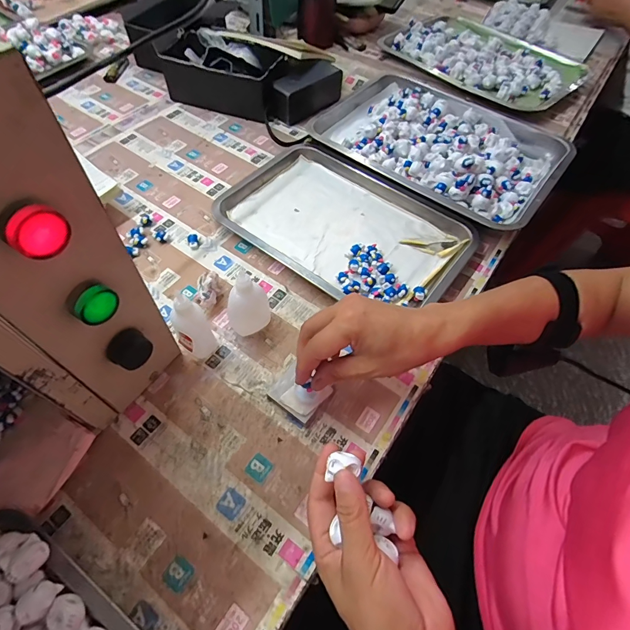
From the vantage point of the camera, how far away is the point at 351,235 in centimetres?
50.0

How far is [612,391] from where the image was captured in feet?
3.75

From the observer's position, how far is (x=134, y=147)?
0.58m

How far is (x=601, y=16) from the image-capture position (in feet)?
2.44

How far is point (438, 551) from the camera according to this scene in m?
0.41

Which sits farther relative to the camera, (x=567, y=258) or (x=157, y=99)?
(x=567, y=258)

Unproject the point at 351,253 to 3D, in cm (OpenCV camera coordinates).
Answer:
(4.7, -7.8, 47.3)

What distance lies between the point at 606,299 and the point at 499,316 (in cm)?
10.7

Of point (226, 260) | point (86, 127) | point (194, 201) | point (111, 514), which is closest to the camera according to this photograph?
point (111, 514)

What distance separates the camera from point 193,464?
328 mm

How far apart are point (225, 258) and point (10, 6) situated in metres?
0.83

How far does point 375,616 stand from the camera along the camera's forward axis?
219 mm

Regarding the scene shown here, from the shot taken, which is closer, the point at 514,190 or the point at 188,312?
the point at 188,312

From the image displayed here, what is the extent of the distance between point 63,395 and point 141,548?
5.37 inches

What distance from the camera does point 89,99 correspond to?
0.64m

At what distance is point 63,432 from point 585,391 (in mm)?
1332

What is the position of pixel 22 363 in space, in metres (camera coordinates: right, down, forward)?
(-0.186, 0.030, 0.231)

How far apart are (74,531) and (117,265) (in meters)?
0.22

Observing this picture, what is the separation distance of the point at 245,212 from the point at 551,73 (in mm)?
589

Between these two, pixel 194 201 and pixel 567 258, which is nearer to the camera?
pixel 194 201

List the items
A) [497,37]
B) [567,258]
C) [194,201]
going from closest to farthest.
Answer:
[194,201]
[497,37]
[567,258]

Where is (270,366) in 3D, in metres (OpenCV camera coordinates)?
(-0.047, 0.054, 0.388)

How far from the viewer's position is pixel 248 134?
0.61 m
